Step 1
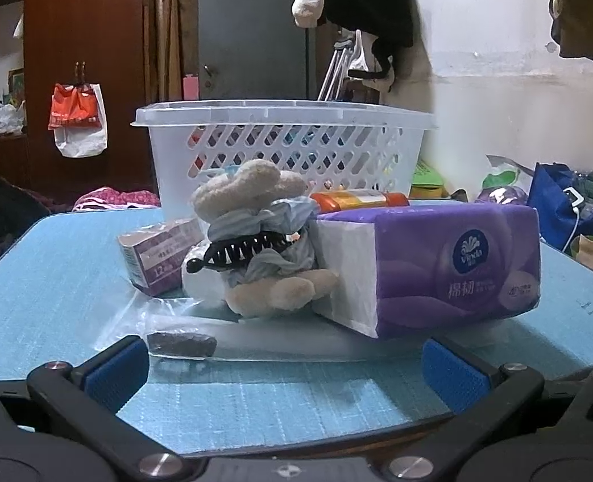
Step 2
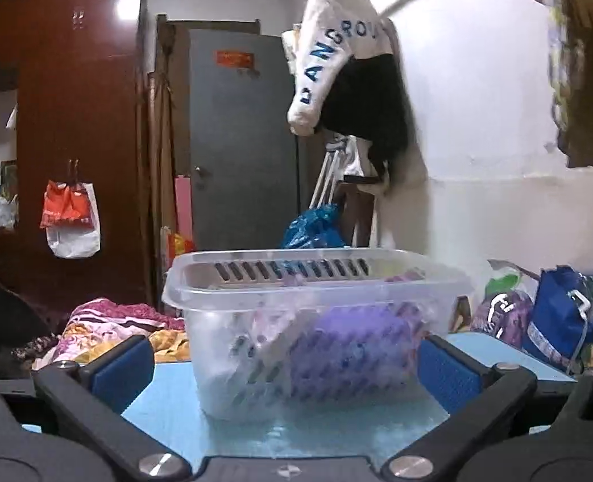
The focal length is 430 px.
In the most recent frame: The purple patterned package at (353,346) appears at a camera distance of 36 cm.
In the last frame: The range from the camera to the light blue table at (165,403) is 38 cm.
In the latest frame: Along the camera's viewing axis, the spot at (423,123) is 142 cm out.
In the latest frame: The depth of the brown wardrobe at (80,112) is 217 cm.
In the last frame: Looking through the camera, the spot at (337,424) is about 35 cm away.
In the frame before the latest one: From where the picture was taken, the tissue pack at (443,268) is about 21 cm away.
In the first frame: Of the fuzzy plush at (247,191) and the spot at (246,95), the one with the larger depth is the spot at (246,95).
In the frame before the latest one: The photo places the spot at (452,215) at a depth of 21 cm.
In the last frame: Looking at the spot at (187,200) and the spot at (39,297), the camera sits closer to the spot at (39,297).
